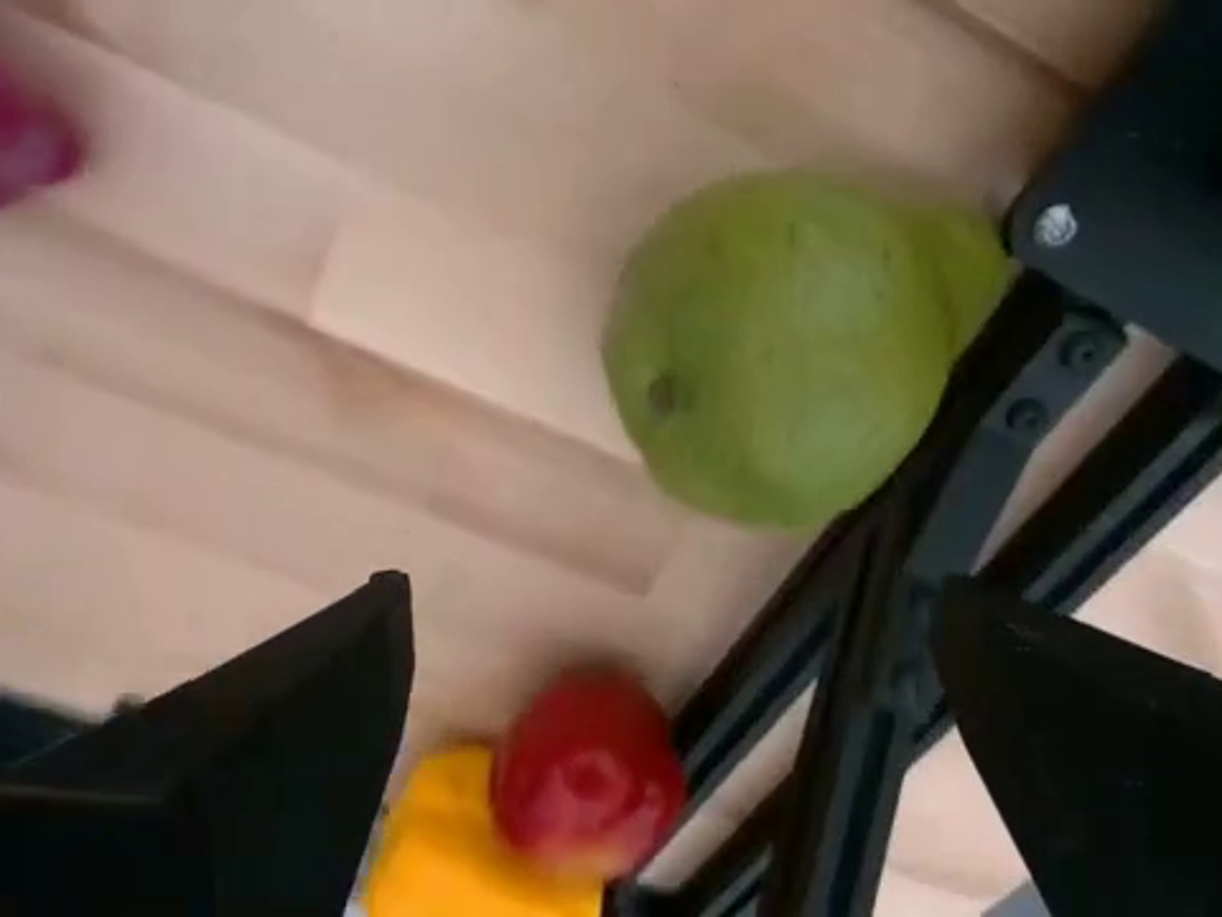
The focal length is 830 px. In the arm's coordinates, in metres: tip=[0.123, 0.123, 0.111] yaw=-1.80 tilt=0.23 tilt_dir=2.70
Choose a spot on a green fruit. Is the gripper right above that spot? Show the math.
Green fruit: at (790, 345)
Where the gripper would land: (676, 348)
Error right in the picture ≈ 0.022 m
Error up in the picture ≈ 0.004 m
Picture right, in the arm's axes = (cos(yaw), sin(yaw)) = (cos(-1.80), sin(-1.80)) = (-0.227, -0.974)
Picture up, in the arm's axes = (-sin(yaw), cos(yaw)) = (0.974, -0.227)
Move = error right · picture right + error up · picture up = 0.022 · (-0.227, -0.974) + 0.004 · (0.974, -0.227) = (-0.001, -0.022) m
New position = tip + move = (0.123, 0.123) + (-0.001, -0.022) = (0.122, 0.101) m
Distance to move = √((-0.001)² + (-0.022)²) = 0.022 m
Lined up (within 0.02 m)? 0.022 ≥ 0.02, so no
